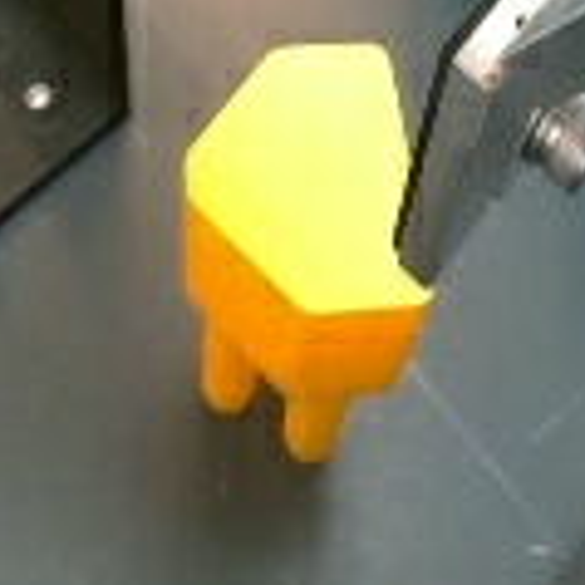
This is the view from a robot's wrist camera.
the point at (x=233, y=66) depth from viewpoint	34 centimeters.
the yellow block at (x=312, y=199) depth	20 centimeters.
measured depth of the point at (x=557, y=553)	28 centimeters.
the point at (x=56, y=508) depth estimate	26 centimeters.
